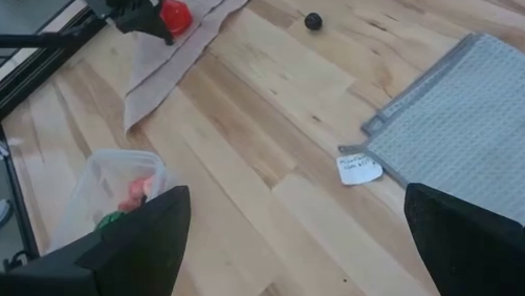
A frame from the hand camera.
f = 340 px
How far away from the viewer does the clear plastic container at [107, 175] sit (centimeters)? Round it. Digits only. 45
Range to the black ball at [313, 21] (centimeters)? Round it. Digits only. 49
